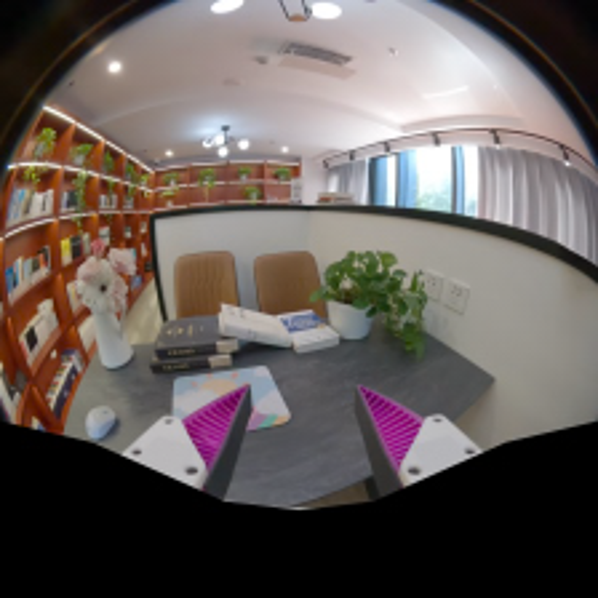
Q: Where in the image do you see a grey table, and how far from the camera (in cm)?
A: (x=321, y=401), 49 cm
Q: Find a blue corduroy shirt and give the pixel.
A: can't see any blue corduroy shirt
